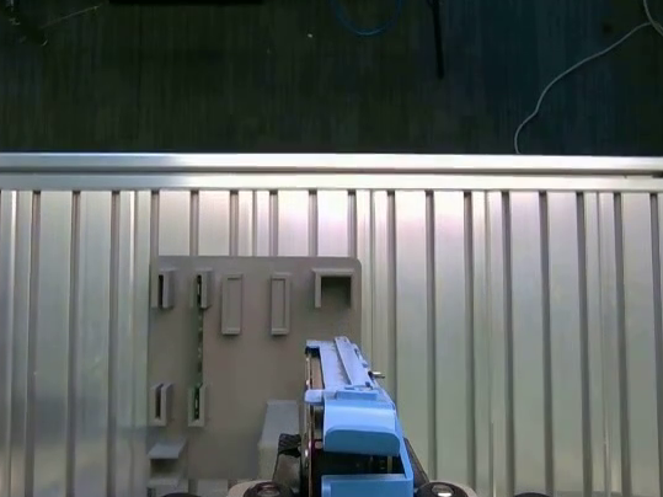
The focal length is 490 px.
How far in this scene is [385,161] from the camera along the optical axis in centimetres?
49.7

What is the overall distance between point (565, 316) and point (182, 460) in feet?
1.33

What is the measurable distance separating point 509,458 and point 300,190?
344 mm

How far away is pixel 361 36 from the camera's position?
133.4 cm

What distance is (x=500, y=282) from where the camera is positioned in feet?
1.65

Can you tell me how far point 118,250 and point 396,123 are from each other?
1.00 m

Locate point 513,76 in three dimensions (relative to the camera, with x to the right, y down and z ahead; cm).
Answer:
(50.7, -47.9, 136.5)

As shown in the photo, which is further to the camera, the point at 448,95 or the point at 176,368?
the point at 448,95

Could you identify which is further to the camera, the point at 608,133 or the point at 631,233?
the point at 608,133

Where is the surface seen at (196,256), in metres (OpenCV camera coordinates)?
(-0.133, 0.008, 0.472)

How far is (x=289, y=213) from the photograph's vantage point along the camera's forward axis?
0.49m

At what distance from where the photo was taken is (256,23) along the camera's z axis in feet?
4.31

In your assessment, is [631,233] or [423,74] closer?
[631,233]

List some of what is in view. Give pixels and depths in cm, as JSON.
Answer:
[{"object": "disk", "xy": [352, 421], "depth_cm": 11.4}, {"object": "grey fixture plate", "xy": [242, 352], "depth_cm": 46.7}]

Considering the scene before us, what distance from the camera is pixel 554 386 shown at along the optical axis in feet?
1.64

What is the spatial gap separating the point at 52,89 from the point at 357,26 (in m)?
0.84

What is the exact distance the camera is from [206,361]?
0.46 metres

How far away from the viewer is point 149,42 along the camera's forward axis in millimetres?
1292
